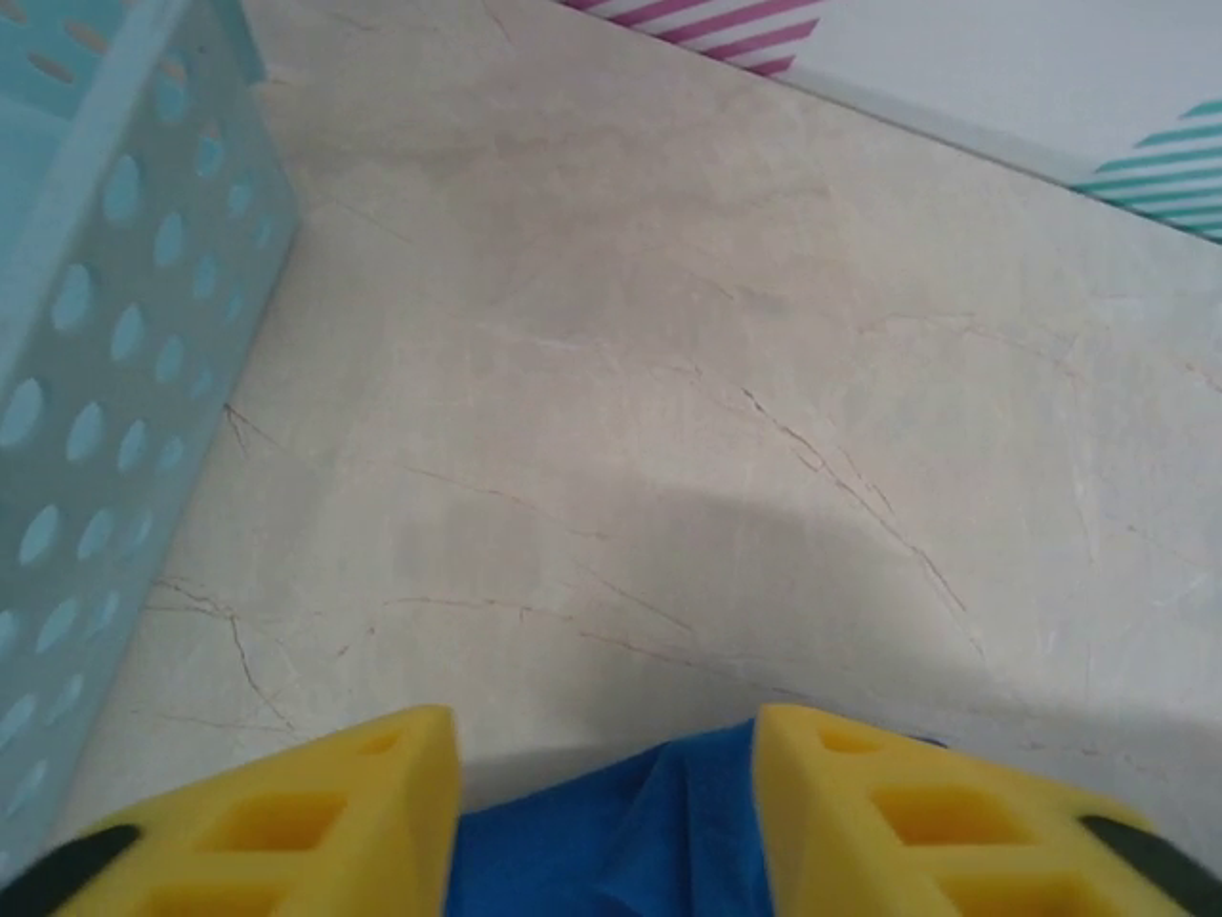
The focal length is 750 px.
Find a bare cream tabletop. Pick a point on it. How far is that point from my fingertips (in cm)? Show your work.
Where the fingertips would meet: pixel (606, 744), depth ≈ 9.3 cm
Bare cream tabletop: pixel (671, 384), depth ≈ 17.2 cm
Forward = object depth − fingertip depth = 17.2 − 9.3 = 7.9 cm
Right of the fingertips ≈ 1.5 cm
Down from the fingertips ≈ -5.3 cm
Distance = √(forward² + right² + down²) = √(7.9² + 1.5² + (-5.3)²) = 9.6 cm
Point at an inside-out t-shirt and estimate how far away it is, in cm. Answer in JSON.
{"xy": [615, 841], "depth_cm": 14.4}
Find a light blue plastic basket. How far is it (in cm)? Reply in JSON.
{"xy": [98, 384], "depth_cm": 10.0}
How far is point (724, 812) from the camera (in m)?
0.145
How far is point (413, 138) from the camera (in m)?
0.168
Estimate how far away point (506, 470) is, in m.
0.164
